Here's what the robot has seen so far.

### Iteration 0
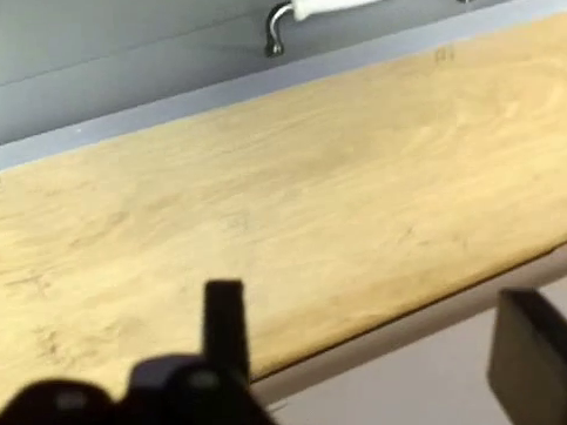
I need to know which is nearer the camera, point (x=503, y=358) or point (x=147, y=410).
point (x=147, y=410)
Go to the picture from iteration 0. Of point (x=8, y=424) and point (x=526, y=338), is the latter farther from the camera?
yes

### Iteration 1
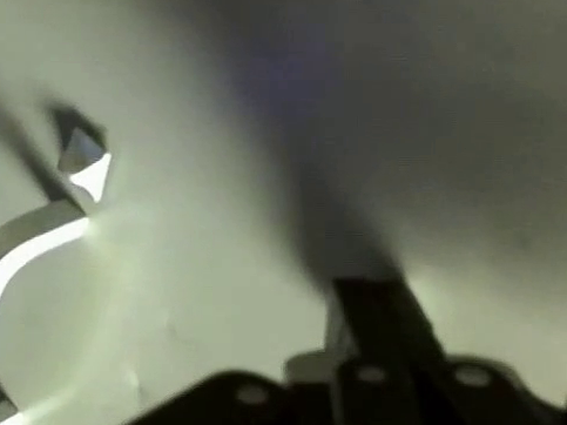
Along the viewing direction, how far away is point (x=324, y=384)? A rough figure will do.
132 millimeters
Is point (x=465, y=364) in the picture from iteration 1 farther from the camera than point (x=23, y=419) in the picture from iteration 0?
yes
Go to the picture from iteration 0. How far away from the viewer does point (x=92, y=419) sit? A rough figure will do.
115 millimeters
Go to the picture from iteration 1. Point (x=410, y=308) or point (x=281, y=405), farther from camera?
point (x=410, y=308)
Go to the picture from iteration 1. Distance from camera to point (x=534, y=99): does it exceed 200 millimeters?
no
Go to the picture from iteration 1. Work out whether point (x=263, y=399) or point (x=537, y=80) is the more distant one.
point (x=537, y=80)
